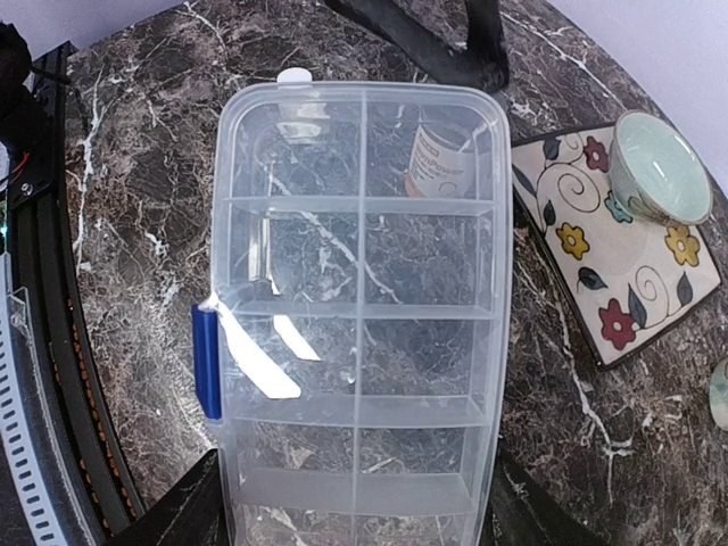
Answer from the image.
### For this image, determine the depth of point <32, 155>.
Approximately 32 cm.

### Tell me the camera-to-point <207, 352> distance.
I'd estimate 8 cm.

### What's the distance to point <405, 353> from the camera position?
Estimated at 8 cm.

